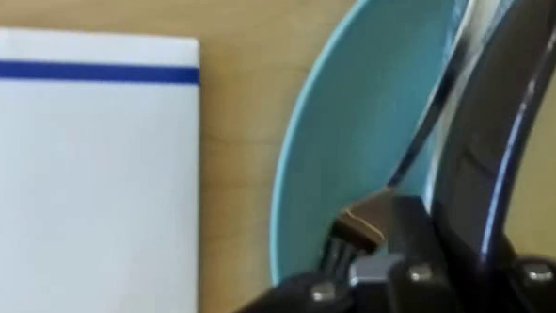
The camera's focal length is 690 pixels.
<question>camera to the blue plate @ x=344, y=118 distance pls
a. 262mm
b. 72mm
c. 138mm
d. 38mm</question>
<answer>a</answer>
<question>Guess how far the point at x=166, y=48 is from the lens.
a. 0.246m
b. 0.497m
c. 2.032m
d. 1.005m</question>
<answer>a</answer>
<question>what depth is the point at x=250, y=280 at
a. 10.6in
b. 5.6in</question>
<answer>a</answer>
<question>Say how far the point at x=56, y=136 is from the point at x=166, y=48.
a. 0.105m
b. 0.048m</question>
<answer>b</answer>
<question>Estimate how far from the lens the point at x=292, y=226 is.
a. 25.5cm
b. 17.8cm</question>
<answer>a</answer>
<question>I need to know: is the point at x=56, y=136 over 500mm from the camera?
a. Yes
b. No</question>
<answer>b</answer>
